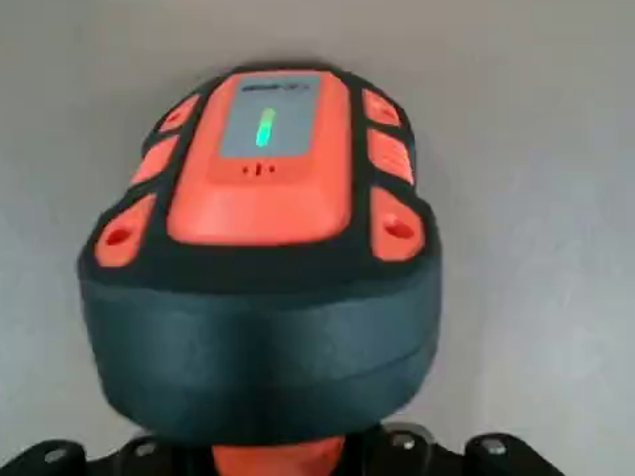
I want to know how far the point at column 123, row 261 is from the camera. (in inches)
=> 3.3 inches.
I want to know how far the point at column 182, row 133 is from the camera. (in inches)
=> 4.5 inches.
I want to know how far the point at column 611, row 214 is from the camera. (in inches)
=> 6.4 inches.
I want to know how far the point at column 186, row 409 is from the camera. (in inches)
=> 3.3 inches.
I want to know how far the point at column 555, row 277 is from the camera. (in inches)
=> 6.7 inches.
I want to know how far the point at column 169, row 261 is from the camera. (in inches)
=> 3.2 inches.
